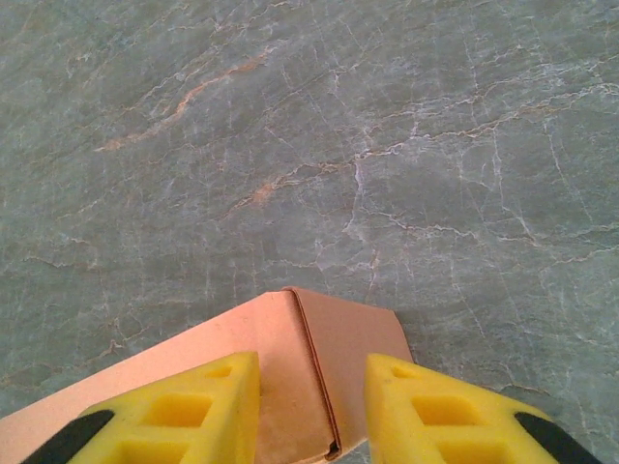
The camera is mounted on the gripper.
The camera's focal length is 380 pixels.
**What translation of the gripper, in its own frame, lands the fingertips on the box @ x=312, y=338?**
Left: 1 mm, up: 5 mm, forward: 6 mm.

